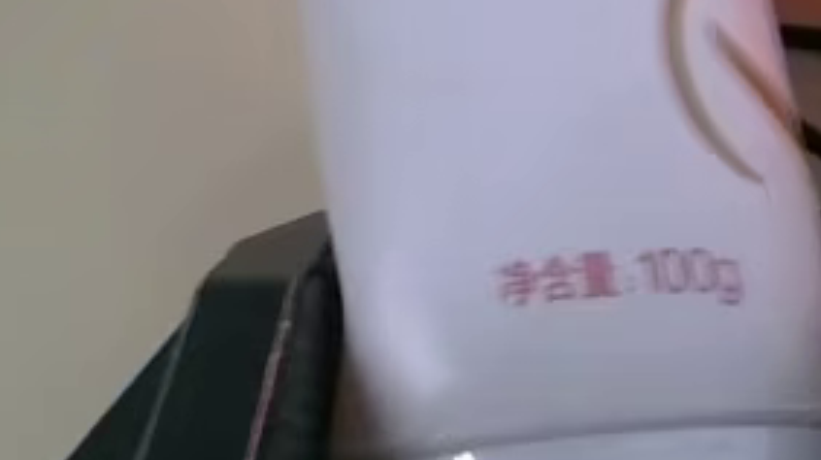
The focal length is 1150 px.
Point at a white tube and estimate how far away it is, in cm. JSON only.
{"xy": [604, 449], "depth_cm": 7.1}
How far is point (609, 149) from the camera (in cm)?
8.0
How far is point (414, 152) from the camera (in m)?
0.083
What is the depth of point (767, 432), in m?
0.073
